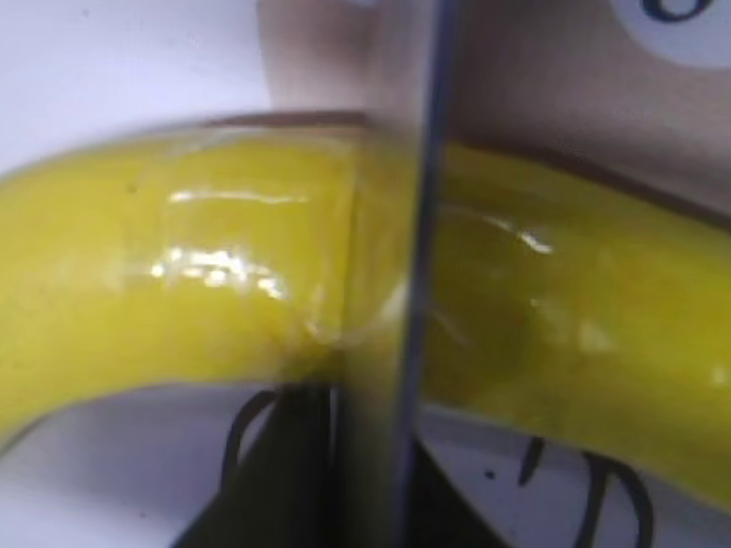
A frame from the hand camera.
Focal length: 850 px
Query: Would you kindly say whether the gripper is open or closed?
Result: It isn't possible to tell, because the gripper's jaws can't be clearly made out.
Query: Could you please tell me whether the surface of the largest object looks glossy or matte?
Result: Glossy
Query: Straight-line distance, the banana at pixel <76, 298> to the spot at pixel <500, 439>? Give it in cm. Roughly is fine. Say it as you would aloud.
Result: Seven centimetres
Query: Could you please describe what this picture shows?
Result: A blurry close-up shows a shiny, curved yellow object that looks like a banana, with an upright, thin, blade-like or panel-like item in front of it and dark markings on a white surface below.
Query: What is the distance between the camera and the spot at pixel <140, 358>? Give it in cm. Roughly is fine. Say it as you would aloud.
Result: Ten centimetres
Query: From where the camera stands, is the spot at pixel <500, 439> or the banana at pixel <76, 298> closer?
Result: The banana at pixel <76, 298>
